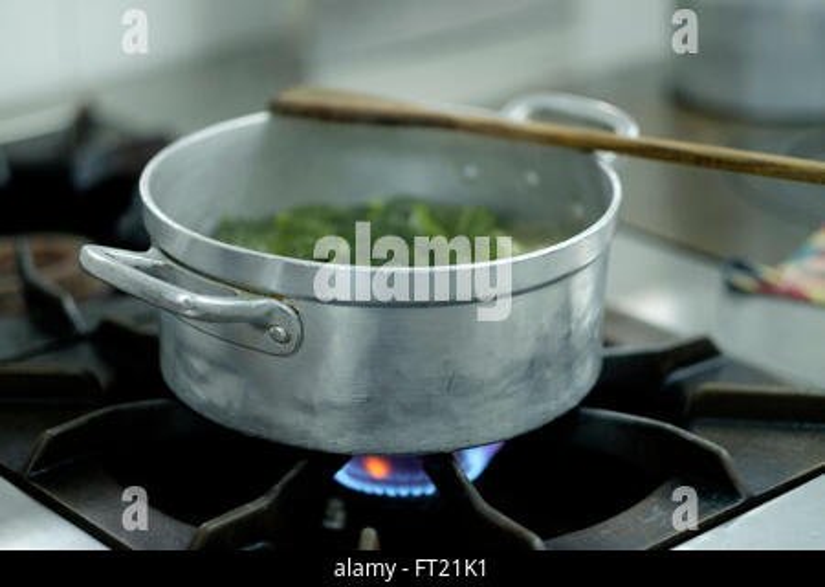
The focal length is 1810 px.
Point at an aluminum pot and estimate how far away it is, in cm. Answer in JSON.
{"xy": [373, 347], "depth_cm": 99.2}
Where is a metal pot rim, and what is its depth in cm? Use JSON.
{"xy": [305, 270], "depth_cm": 97.0}
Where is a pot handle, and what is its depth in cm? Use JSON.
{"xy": [197, 305], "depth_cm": 98.0}
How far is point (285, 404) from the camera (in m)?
1.02
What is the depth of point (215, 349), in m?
1.04
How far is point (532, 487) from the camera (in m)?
1.15
